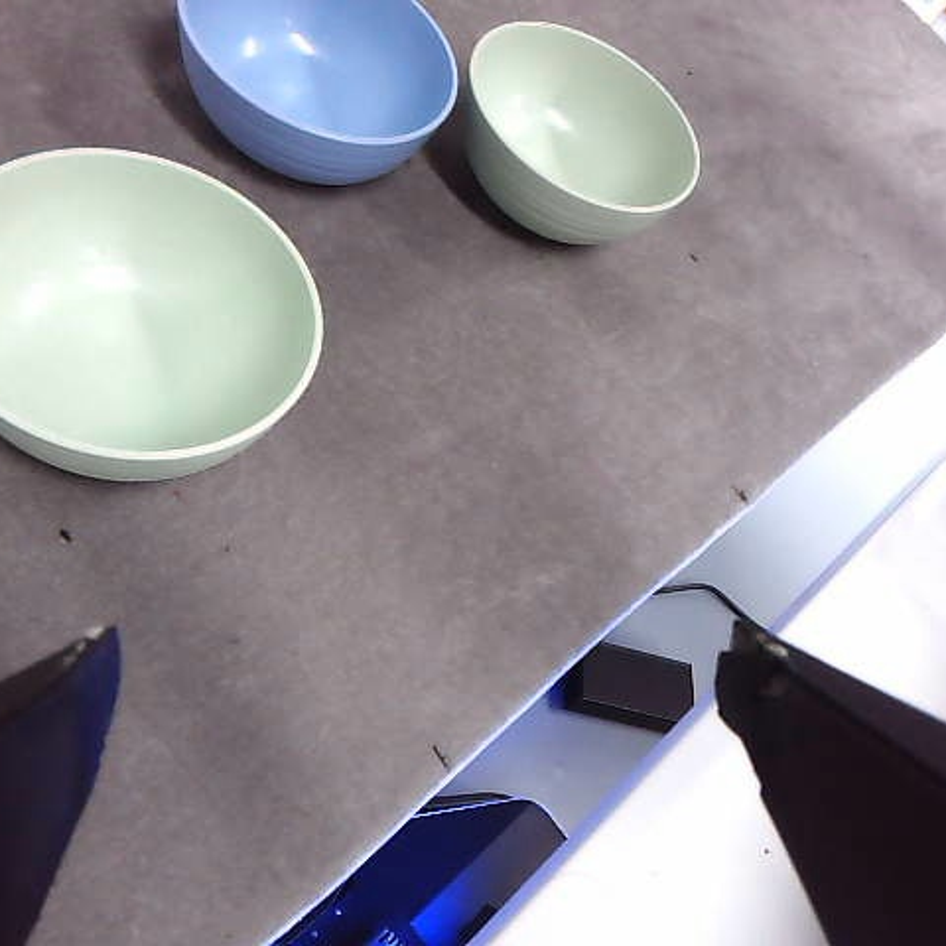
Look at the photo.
fingertips to the pale green bowl at 115,304 under 20 centimetres? Return a boolean.
false
How far apart sideways are the gripper tips and the blue bowl at 328,89, and in what direction? Tell me briefly.
5.3 centimetres to the left or so.
How far ahead of the fingertips, along the approach axis, is the blue bowl at 328,89? Tell me briefly.
41.8 centimetres ahead.
